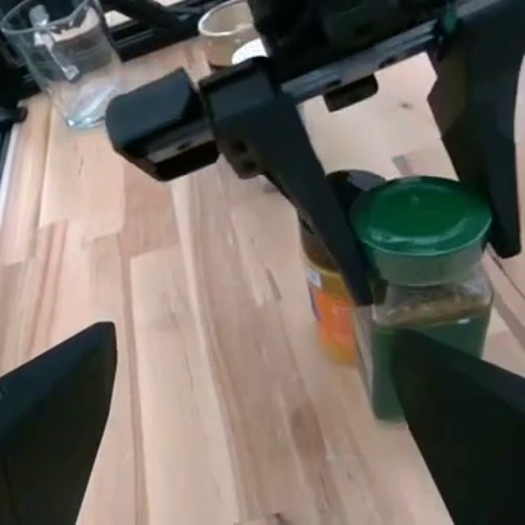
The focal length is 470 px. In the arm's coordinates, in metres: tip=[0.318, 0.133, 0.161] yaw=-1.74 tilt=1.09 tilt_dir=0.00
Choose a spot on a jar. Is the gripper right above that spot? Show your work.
Jar: pixel (422, 298)
Where the gripper would land: (340, 517)
Error right in the picture ≈ 0.047 m
Error up in the picture ≈ 0.039 m
Picture right, in the arm's axes = (cos(yaw), sin(yaw)) = (cos(-1.74), sin(-1.74)) = (-0.168, -0.986)
Picture up, in the arm's axes = (-sin(yaw), cos(yaw)) = (0.986, -0.168)
Move = error right × picture right + error up × picture up = 0.047 × (-0.168, -0.986) + 0.039 × (0.986, -0.168) = (0.031, -0.053) m
New position = tip + move = (0.318, 0.133) + (0.031, -0.053) = (0.349, 0.080) m
Length of the move = √(0.031² + (-0.053)²) = 0.061 m
Lined up (within 0.02 m)? 0.061 ≥ 0.02, so no
